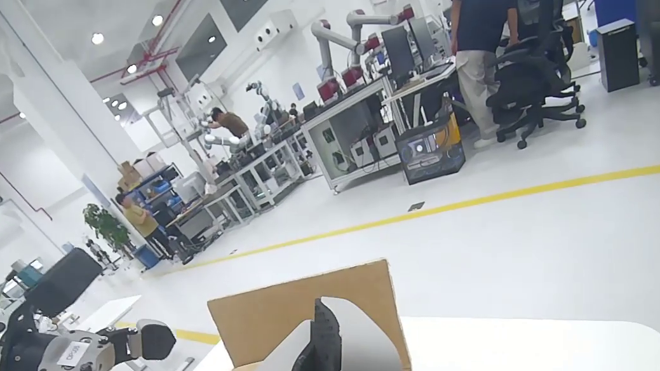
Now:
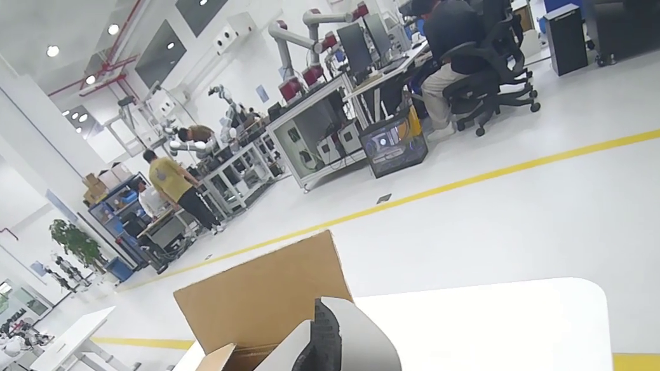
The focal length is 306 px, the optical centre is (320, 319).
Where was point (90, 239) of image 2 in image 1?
[121, 225]
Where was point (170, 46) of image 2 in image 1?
[211, 39]
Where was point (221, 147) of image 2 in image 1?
[254, 143]
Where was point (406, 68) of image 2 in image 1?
[449, 75]
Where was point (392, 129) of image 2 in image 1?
[430, 136]
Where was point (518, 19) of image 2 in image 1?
[570, 30]
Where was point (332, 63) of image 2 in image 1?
[373, 65]
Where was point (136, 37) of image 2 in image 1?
[179, 29]
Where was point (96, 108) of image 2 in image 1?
[136, 97]
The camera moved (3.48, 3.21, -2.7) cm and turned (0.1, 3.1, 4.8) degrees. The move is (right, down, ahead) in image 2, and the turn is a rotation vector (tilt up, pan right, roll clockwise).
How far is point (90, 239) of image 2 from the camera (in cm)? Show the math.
In image 1: (121, 225)
Lens distortion: too large to triangulate
Depth by eye ≈ 508.3 cm
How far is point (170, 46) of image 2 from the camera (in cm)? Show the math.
In image 1: (211, 39)
Lens distortion: too large to triangulate
Depth by eye ≈ 530.0 cm
